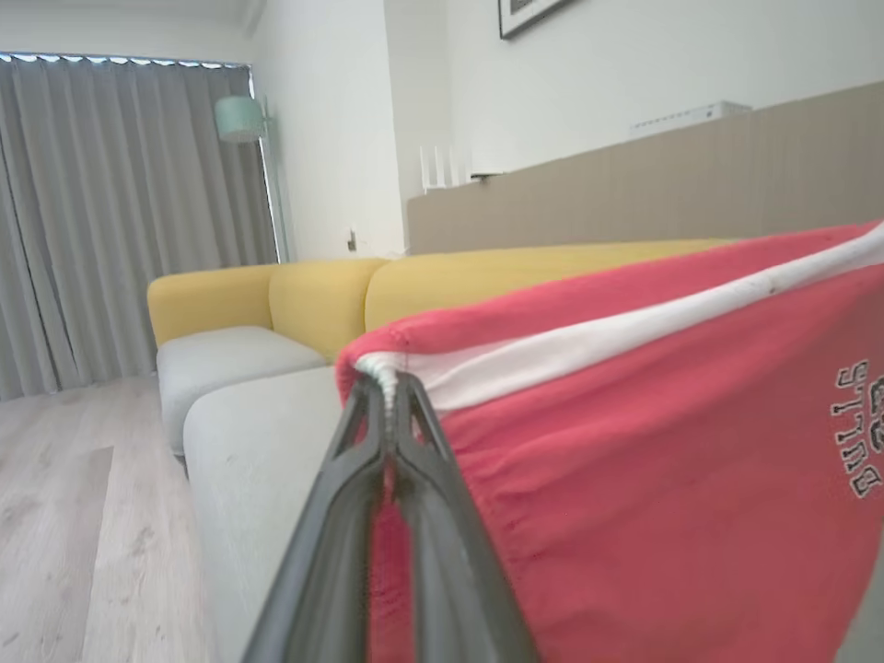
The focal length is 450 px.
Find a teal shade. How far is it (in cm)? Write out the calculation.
Position in the image: (238, 119)
Edge pixels: (215, 119), (263, 119)
Apparent size = 263 - 215 = 48 px
Real size ≈ 28.0 cm
Distance = focal length × real size / apparent size = 450 × 28.0 / 48 = 262.5 cm
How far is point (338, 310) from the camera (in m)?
1.62
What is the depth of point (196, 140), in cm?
300.6
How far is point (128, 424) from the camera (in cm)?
208.5
